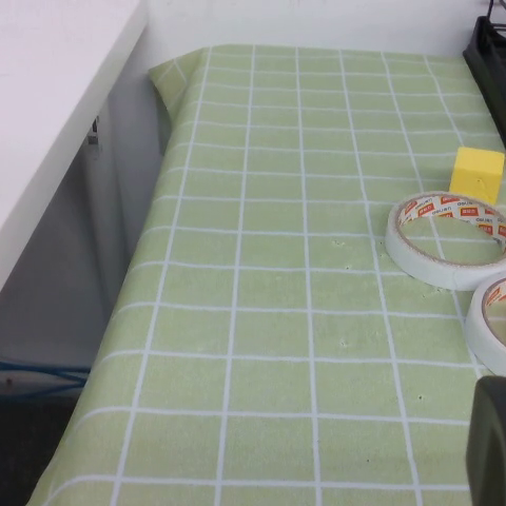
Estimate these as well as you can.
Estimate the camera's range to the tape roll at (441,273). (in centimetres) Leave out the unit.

41.7

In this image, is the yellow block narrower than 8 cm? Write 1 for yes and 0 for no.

1

